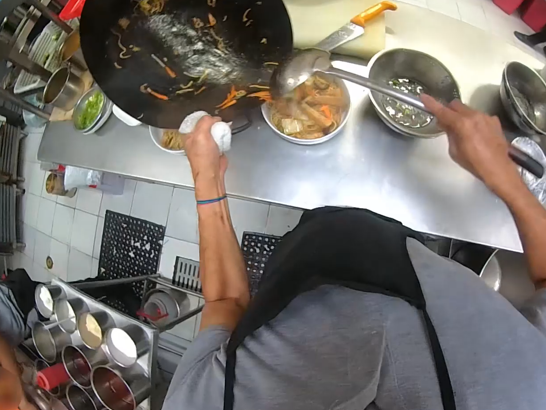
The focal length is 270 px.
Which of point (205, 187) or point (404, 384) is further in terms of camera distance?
point (205, 187)

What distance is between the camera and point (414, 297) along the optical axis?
228mm

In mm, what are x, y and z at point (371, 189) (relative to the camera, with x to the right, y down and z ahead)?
(219, -35, 579)

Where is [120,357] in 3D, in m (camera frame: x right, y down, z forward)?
(-0.421, 0.414, 0.579)

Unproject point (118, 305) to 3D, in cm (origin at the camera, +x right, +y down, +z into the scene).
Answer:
(-95.2, 60.7, 140.1)

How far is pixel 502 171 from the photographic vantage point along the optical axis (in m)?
0.27

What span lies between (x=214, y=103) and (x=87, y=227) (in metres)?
1.61

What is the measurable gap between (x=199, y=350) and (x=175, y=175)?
1.915 feet

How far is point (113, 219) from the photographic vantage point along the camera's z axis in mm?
1557

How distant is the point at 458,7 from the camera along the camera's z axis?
52.95 inches

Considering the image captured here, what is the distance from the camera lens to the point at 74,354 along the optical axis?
0.63 meters

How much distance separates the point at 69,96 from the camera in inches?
27.72

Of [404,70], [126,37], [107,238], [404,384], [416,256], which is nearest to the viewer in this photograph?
[404,384]

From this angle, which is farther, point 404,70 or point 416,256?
point 404,70

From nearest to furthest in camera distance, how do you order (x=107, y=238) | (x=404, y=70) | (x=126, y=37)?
(x=126, y=37) < (x=404, y=70) < (x=107, y=238)

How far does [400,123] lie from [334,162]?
0.18m

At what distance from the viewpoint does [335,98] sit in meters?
0.55

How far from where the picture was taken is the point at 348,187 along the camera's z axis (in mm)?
591

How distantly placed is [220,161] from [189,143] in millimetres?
62

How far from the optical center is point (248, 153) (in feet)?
2.12

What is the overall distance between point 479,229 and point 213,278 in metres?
0.60

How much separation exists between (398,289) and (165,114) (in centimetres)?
44.1

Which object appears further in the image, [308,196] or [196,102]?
[308,196]
